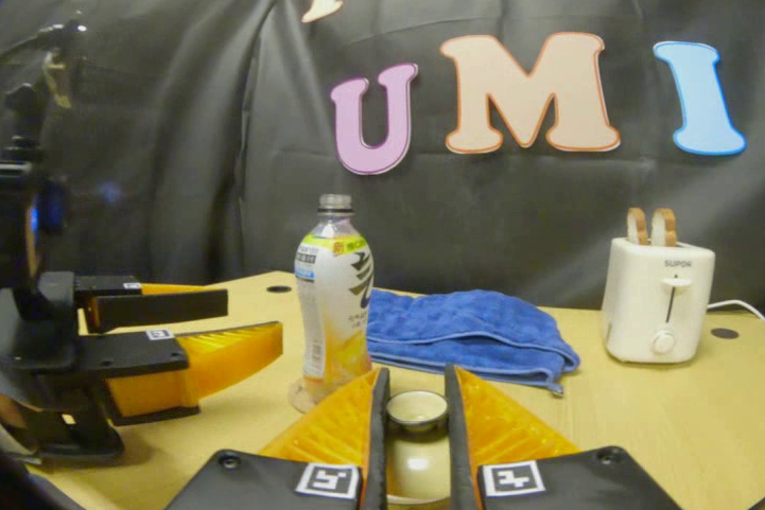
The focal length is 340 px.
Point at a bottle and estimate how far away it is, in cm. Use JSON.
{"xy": [332, 301], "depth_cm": 25.1}
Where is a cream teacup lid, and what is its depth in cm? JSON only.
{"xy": [417, 465], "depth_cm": 8.8}
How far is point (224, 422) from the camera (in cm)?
22.4
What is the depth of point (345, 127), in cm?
90.3
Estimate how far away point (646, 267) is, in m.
0.343
